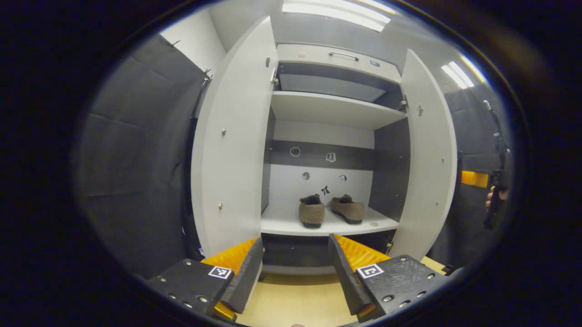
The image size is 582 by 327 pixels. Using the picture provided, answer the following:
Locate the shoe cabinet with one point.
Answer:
(334, 109)

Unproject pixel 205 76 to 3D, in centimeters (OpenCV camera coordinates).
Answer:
(-88.0, -104.0, 102.7)

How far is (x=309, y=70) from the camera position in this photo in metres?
0.363

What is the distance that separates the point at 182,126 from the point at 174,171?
405 mm

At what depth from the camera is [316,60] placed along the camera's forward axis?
0.313 meters

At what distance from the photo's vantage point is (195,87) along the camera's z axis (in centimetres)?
93.0

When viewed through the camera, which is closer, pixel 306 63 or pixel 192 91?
pixel 306 63

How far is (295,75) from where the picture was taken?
0.394 meters

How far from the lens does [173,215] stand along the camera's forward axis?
28.05 inches

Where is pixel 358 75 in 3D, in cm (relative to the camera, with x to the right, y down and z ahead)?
(21.9, -33.1, 34.4)

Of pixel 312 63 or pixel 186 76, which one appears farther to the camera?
pixel 186 76

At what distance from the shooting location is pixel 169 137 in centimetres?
73.2

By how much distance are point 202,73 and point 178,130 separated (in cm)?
75.8

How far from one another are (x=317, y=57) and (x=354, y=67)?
0.119m

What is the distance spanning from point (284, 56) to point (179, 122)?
3.213 ft

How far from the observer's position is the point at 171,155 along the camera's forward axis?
0.756 m

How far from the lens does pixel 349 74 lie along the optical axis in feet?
1.150

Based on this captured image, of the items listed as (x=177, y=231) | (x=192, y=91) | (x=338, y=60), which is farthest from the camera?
(x=192, y=91)
